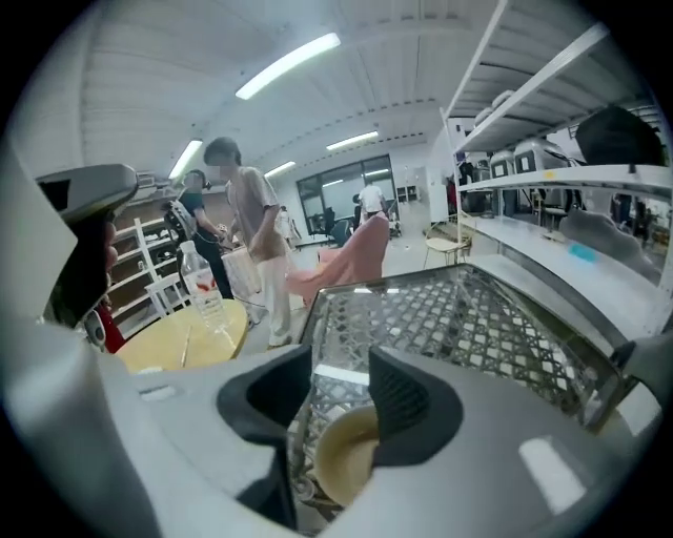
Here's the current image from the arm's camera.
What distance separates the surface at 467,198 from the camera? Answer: 148.2 inches
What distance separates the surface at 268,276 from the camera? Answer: 43.8 inches
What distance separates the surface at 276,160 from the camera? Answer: 160.4 inches
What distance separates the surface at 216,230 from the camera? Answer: 51.8 inches
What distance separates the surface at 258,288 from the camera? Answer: 67.0 inches
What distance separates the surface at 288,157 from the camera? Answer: 162.4 inches
